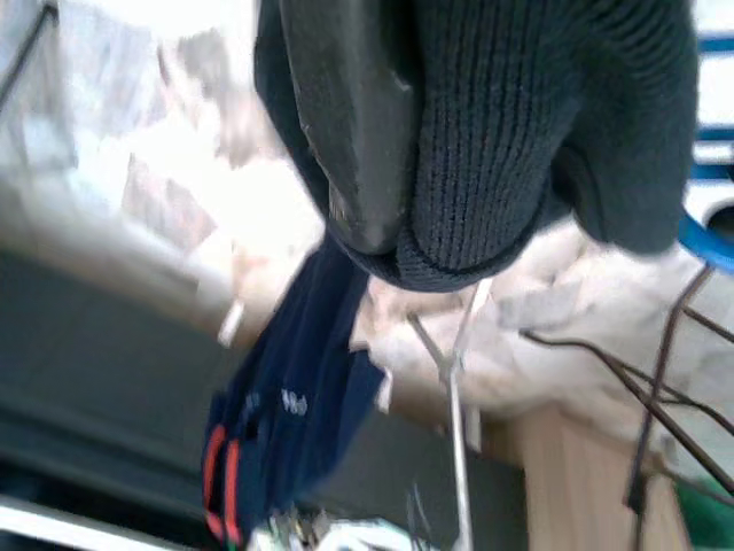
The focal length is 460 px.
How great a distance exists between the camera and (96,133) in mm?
1093

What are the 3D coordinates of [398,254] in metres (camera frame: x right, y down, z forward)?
(0.005, -0.005, 0.077)

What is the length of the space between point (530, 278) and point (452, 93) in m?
1.18

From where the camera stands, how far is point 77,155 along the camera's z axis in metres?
1.16

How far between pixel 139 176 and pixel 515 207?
4.213 ft

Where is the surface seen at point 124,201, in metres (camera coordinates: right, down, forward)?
(-0.665, -0.222, 1.250)

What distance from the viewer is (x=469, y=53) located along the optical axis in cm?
6.0

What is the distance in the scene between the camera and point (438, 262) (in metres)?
0.07

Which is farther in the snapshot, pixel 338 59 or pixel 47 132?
pixel 47 132

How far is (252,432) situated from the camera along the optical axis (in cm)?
70.8

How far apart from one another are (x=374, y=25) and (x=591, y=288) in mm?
1248

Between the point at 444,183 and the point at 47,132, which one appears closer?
the point at 444,183

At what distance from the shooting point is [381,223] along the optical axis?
0.07 metres

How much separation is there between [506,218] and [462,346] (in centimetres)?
100.3

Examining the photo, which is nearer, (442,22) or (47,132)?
(442,22)

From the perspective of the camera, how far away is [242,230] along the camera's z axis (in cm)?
124.5

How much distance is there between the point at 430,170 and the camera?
2.50 inches
